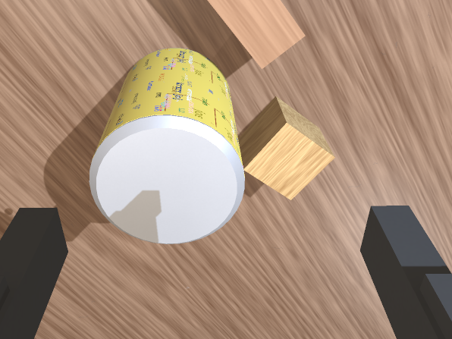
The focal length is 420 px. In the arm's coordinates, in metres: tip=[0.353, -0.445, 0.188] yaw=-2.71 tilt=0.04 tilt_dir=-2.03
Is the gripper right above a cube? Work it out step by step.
Cube: at (284, 149)
Spot straight below the gripper: (202, 11)
Error right in the picture: about 0.050 m
Error up in the picture: about -0.076 m
Picture right, in the arm's axes = (cos(yaw), sin(yaw)) = (cos(-2.71), sin(-2.71)) = (-0.908, -0.418)
Picture up, in the arm's axes = (-sin(yaw), cos(yaw)) = (0.418, -0.908)
Move = error right * picture right + error up * picture up = 0.050 * (-0.908, -0.418) + (-0.076) * (0.418, -0.908) = (-0.077, 0.048) m
Goal = tip + move = (0.353, -0.445) + (-0.077, 0.048) = (0.276, -0.397) m
Distance to move = sqrt((-0.077)^2 + 0.048^2) = 0.091 m
Lined up (within 0.02 m)? 0.091 >= 0.02, so no
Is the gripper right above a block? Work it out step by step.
Block: at (251, 14)
Spot straight below the gripper: (202, 11)
Error right in the picture: about 0.025 m
Error up in the picture: about 0.007 m
Picture right, in the arm's axes = (cos(yaw), sin(yaw)) = (cos(-2.71), sin(-2.71)) = (-0.908, -0.418)
Picture up, in the arm's axes = (-sin(yaw), cos(yaw)) = (0.418, -0.908)
Move = error right * picture right + error up * picture up = 0.025 * (-0.908, -0.418) + 0.007 * (0.418, -0.908) = (-0.020, -0.017) m
Goal = tip + move = (0.353, -0.445) + (-0.020, -0.017) = (0.333, -0.462) m
Distance to move = sqrt((-0.020)^2 + (-0.017)^2) = 0.026 m
Lined up (within 0.02 m)? 0.026 >= 0.02, so no
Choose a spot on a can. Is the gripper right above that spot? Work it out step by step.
Can: at (170, 151)
Spot straight below the gripper: (202, 11)
Error right in the picture: about -0.016 m
Error up in the picture: about -0.037 m
Picture right, in the arm's axes = (cos(yaw), sin(yaw)) = (cos(-2.71), sin(-2.71)) = (-0.908, -0.418)
Picture up, in the arm's axes = (-sin(yaw), cos(yaw)) = (0.418, -0.908)
Move = error right * picture right + error up * picture up = -0.016 * (-0.908, -0.418) + (-0.037) * (0.418, -0.908) = (-0.001, 0.040) m
Goal = tip + move = (0.353, -0.445) + (-0.001, 0.040) = (0.352, -0.405) m
Distance to move = sqrt((-0.001)^2 + 0.040^2) = 0.040 m
Lined up (within 0.02 m)? 0.040 >= 0.02, so no
